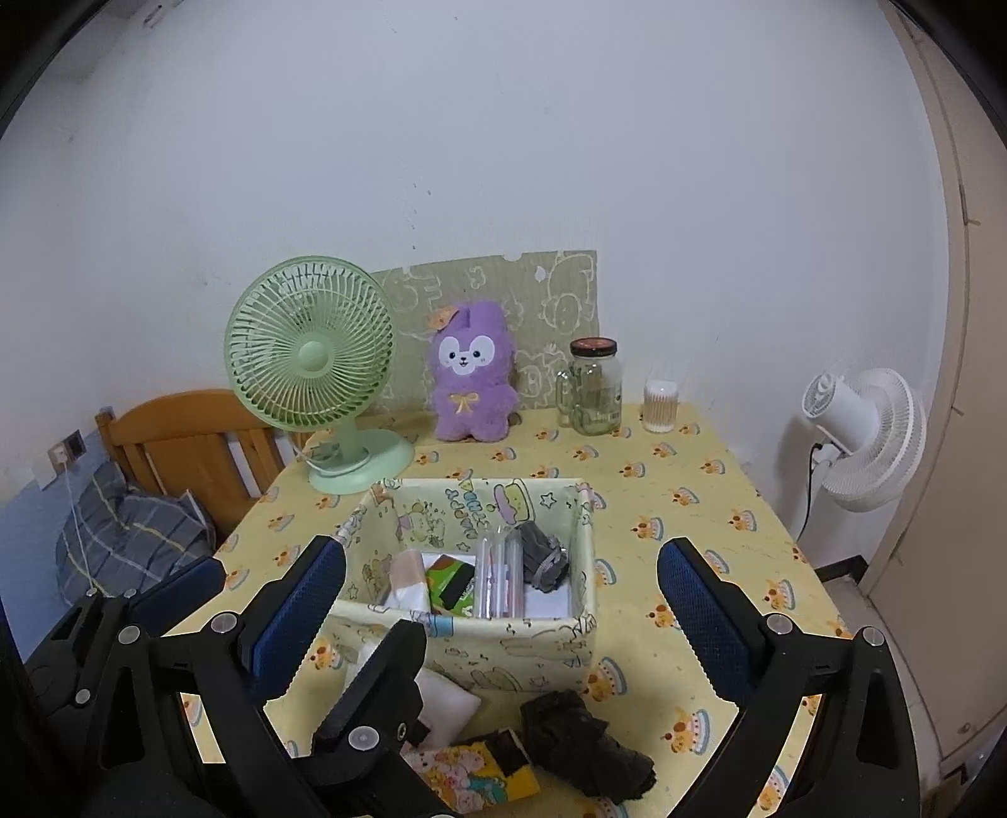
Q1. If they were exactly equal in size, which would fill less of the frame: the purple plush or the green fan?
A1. the purple plush

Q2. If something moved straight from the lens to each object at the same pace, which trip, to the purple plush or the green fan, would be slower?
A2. the purple plush

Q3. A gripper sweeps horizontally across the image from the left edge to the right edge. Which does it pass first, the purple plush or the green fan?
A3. the green fan

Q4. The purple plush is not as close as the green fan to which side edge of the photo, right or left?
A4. left

